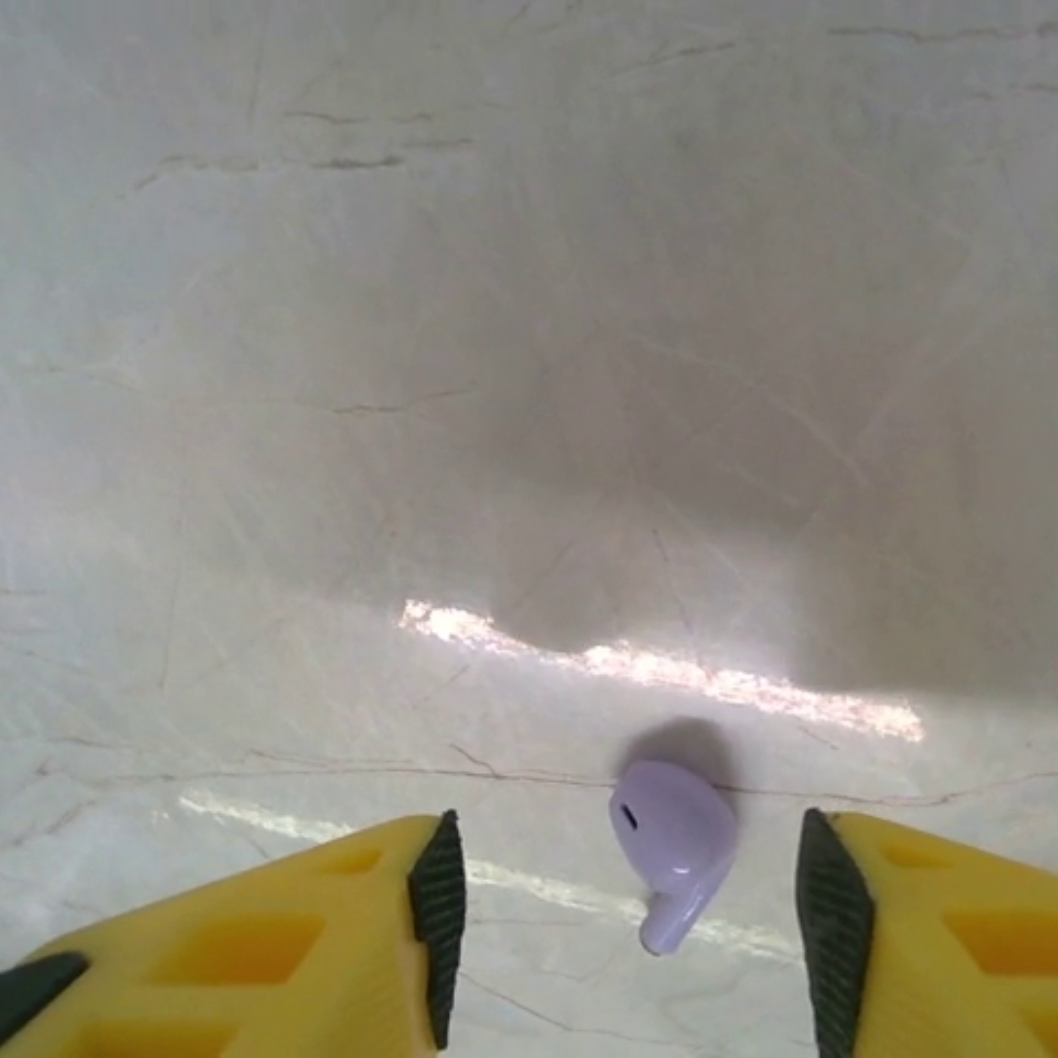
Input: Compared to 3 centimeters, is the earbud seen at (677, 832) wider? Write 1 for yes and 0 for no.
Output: 0
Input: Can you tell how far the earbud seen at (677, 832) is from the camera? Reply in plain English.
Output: The estimated depth of the earbud seen at (677, 832) from the camera is 11.1 centimeters.
